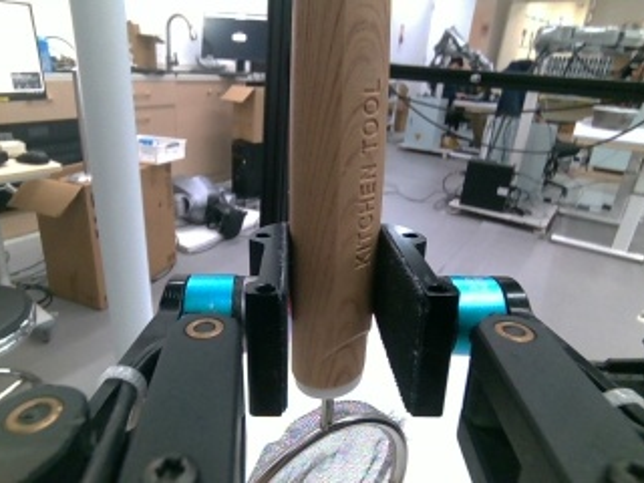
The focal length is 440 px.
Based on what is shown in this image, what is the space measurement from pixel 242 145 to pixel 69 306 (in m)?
1.713

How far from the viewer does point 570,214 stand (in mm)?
3636

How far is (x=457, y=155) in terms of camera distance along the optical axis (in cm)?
531.5

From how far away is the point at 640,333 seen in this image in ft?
6.541

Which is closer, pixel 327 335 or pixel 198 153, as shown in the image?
pixel 327 335

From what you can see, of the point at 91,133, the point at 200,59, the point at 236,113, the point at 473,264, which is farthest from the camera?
the point at 200,59

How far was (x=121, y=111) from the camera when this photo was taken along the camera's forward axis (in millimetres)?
158

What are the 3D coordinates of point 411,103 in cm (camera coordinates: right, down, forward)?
(108.2, -168.6, 541.9)

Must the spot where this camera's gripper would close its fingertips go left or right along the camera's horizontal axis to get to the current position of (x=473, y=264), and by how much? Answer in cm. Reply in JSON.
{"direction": "right", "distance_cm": 84.6}

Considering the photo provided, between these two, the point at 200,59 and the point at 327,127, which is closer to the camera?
the point at 327,127

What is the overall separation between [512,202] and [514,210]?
0.061 metres

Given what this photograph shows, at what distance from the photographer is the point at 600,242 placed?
3.046 meters

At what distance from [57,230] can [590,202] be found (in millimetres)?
3954

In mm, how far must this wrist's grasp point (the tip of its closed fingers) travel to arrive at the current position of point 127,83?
109

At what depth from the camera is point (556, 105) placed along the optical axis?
3349 millimetres

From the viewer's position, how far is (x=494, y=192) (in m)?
3.233

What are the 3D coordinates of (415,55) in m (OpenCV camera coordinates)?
(1.111, -2.233, 5.309)

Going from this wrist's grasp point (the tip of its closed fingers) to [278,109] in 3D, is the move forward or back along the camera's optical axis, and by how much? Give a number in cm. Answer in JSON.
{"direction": "forward", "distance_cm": 124.6}

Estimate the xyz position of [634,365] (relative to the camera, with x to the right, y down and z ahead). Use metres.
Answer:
(0.307, 0.122, 0.449)

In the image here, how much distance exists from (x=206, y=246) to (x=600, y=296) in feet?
6.750

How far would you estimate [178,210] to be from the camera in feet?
8.216

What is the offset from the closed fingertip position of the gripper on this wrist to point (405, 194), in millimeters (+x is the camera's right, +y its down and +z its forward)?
(694, -407, 3630)

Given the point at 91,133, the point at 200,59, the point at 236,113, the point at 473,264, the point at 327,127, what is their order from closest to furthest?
the point at 327,127 < the point at 91,133 < the point at 473,264 < the point at 236,113 < the point at 200,59

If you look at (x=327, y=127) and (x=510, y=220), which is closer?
(x=327, y=127)

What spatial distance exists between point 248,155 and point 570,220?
248.9cm

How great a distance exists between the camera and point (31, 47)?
148.2cm

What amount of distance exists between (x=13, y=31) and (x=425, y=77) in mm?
1389
